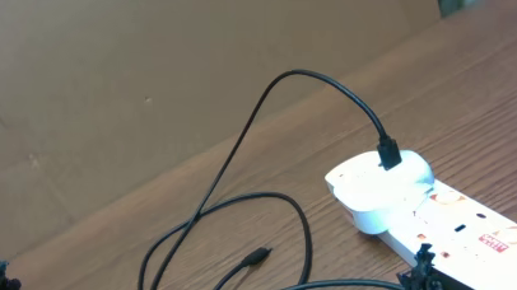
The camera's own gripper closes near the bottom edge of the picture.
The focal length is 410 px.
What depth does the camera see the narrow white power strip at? 0.301 metres
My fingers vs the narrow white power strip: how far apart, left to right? right: 0.145 metres
